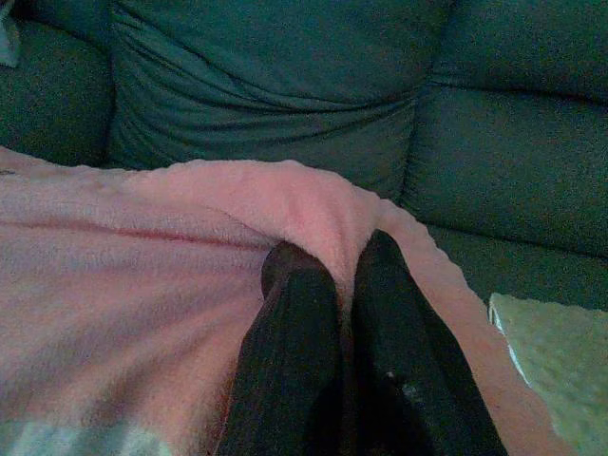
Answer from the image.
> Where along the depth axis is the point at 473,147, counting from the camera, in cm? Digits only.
60.0
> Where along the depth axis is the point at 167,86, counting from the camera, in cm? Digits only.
54.5
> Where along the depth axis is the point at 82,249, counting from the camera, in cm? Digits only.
10.4
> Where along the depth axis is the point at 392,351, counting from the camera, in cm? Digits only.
6.0
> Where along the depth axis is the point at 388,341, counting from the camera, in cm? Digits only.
6.2
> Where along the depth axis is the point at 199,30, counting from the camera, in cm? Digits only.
51.1
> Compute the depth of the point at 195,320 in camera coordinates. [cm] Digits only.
9.2
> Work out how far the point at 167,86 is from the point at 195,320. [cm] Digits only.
53.1
